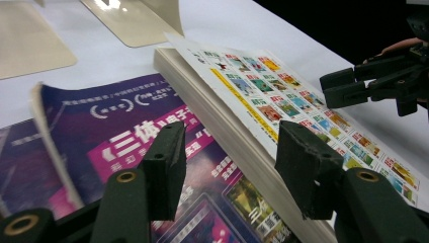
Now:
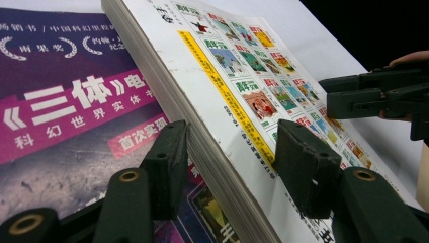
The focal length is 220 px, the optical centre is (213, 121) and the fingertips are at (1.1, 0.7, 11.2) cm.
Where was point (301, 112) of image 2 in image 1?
[303, 117]
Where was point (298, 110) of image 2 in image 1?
[301, 116]
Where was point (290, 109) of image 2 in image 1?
[294, 115]
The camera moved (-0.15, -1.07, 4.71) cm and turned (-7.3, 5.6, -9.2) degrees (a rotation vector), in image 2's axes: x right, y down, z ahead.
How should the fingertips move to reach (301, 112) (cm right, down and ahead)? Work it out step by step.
Match in image 1: (303, 117)
Lens distortion: small
With the camera's turn undone = (303, 117) rotated by (7.3, -5.6, 9.2) degrees = (281, 102)
Shift in x = 281 − 301 = -20 px
Pixels from centre = 281 − 213 = 68 px
Depth = (focal length × move right − pixels from centre × move ahead) / shift = (220 × (-0.15) − 68 × 4.71) / (-20) = (-33 − 320.28) / (-20) = -353.28 / (-20) = 17.7 cm
Right of the camera = (x − centre x) × depth / focal length = (301 − 213) × 17.7 / 220 = 7.1 cm
Down from the camera = (y − centre y) × depth / focal length = (112 − 121) × 17.7 / 220 = -0.7 cm
From the fingertips = (right, down, depth) − fingertips = (7.1, -0.7, 17.7) − (1.1, 0.7, 11.2) = (6.0, -1.4, 6.5) cm
Would closing now pinch that exact spot? no
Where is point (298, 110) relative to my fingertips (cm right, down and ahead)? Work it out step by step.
Match in image 1: (301, 116)
Lens distortion: small
With the camera's turn undone = (301, 116) rotated by (7.3, -5.6, 9.2) degrees = (279, 101)
Shift in x = 279 − 298 = -19 px
Pixels from centre = 279 − 213 = 66 px
Depth = (focal length × move right − pixels from centre × move ahead) / shift = (220 × (-0.15) − 66 × 4.71) / (-19) = (-33 − 310.86) / (-19) = -343.86 / (-19) = 18.1 cm
Right of the camera = (x − centre x) × depth / focal length = (298 − 213) × 18.1 / 220 = 7.0 cm
Down from the camera = (y − centre y) × depth / focal length = (110 − 121) × 18.1 / 220 = -0.9 cm
From the fingertips = (right, down, depth) − fingertips = (7.0, -0.9, 18.1) − (1.1, 0.7, 11.2) = (5.9, -1.6, 6.9) cm
Would closing now pinch that exact spot? no
